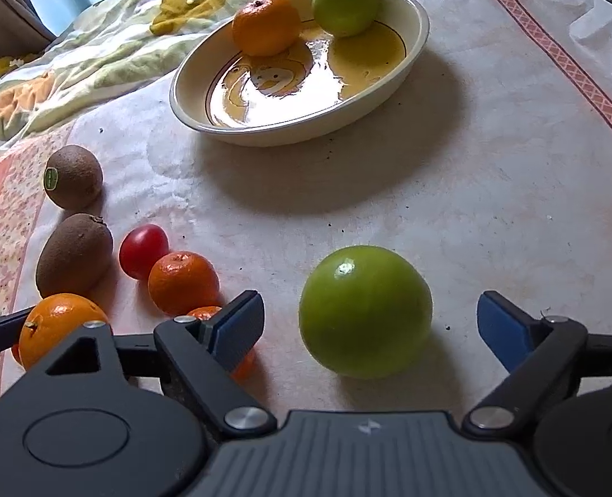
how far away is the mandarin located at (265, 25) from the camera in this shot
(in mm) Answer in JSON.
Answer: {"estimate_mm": 298}
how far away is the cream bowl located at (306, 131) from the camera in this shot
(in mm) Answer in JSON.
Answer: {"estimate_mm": 235}
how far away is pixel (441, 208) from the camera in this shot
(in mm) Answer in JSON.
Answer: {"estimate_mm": 209}
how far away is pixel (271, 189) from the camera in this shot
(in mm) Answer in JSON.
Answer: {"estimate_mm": 252}
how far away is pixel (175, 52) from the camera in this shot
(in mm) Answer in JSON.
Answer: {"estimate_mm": 776}
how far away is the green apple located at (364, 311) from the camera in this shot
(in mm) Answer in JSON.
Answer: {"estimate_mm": 117}
